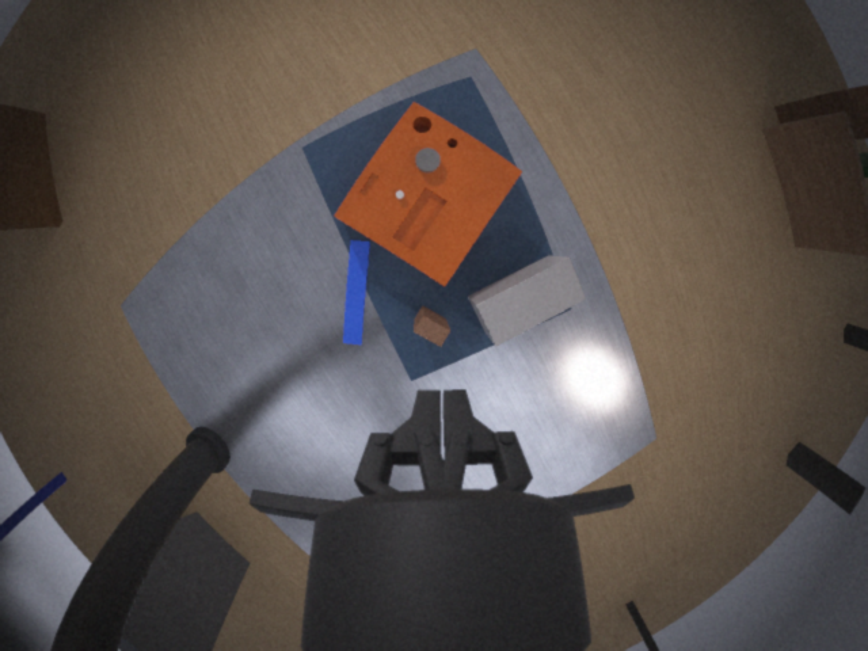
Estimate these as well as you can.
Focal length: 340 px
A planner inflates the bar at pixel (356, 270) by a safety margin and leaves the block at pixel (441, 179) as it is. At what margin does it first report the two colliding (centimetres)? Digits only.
0.6
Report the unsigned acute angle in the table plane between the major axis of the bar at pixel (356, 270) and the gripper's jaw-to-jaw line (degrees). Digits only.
83
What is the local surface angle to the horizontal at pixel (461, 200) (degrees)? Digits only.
0
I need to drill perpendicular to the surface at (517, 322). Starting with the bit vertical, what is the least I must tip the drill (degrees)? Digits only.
0
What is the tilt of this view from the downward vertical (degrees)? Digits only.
13
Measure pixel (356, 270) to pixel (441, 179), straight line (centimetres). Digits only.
16.0
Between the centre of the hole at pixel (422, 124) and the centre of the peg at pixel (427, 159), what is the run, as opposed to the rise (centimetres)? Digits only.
4.9
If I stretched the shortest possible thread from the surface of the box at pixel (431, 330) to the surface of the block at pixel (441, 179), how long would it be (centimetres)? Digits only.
3.9
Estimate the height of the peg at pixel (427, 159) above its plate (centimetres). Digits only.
0.9
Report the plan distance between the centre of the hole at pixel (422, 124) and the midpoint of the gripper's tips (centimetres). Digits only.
20.8
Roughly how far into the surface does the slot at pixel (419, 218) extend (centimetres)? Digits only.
0.7
